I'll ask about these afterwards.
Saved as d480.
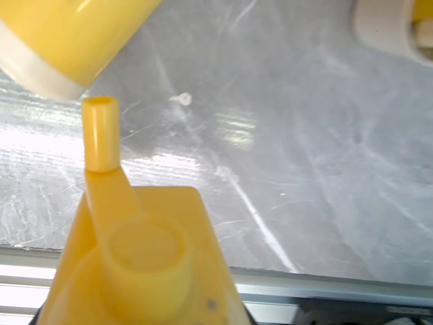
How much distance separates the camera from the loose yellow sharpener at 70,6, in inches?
3 inches or so.
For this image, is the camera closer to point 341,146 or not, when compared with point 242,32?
no
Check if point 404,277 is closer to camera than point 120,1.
no
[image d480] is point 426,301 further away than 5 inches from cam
yes
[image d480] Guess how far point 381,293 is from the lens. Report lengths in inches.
12 inches or so.
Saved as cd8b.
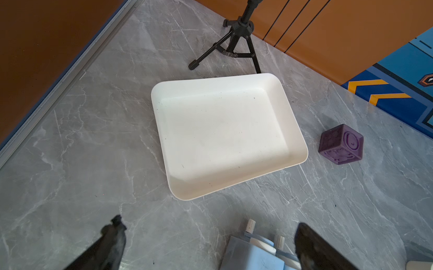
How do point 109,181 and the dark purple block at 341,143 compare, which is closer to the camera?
Point 109,181 is closer.
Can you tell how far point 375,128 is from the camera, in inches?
Close to 20 inches.
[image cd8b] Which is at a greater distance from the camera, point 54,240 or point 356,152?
My answer is point 356,152.
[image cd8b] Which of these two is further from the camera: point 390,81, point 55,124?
Farther: point 390,81
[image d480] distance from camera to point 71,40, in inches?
I'd say 3 inches.
